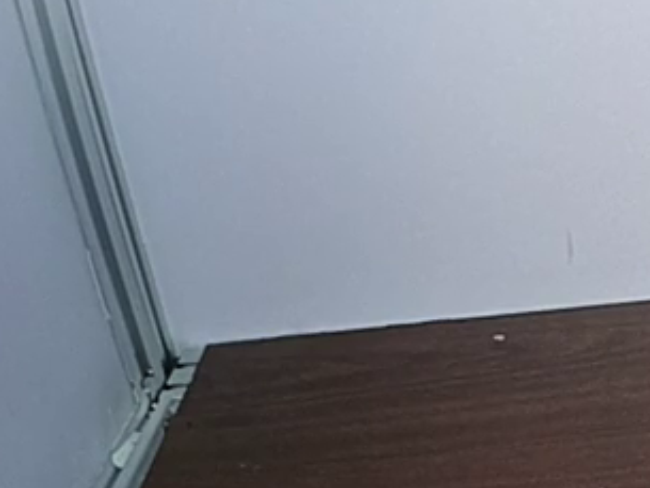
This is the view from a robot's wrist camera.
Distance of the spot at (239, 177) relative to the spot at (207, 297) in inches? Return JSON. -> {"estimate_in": 3.7}
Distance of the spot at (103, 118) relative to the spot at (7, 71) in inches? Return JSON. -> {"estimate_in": 3.7}
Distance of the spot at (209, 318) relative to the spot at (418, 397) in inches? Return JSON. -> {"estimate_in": 7.5}
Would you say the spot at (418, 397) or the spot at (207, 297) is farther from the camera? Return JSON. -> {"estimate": "spot at (207, 297)"}
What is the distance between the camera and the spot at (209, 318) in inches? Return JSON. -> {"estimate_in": 20.6}
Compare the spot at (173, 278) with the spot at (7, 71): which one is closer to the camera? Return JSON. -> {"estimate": "spot at (7, 71)"}
